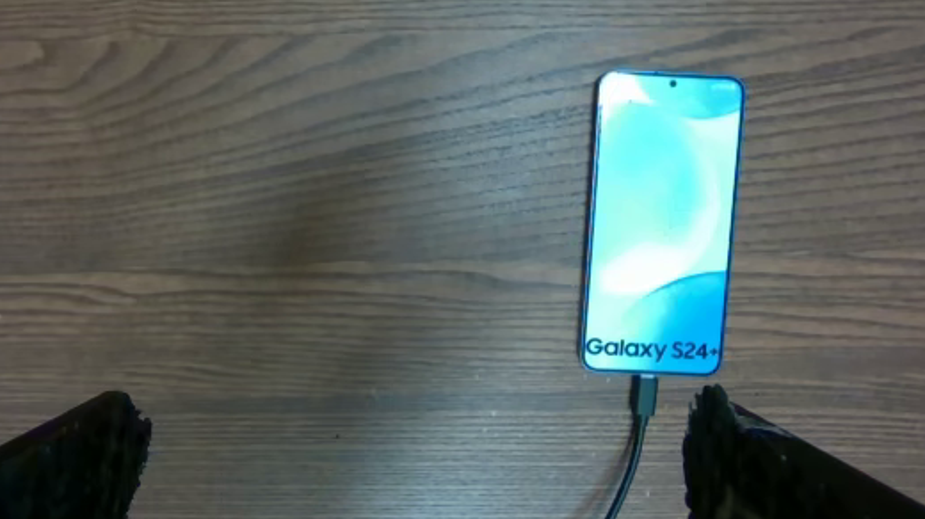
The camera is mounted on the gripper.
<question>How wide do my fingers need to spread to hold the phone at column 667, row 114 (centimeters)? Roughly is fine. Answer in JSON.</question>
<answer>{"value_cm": 7}</answer>
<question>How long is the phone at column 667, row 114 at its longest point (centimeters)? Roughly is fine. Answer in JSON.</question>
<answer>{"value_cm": 16}</answer>
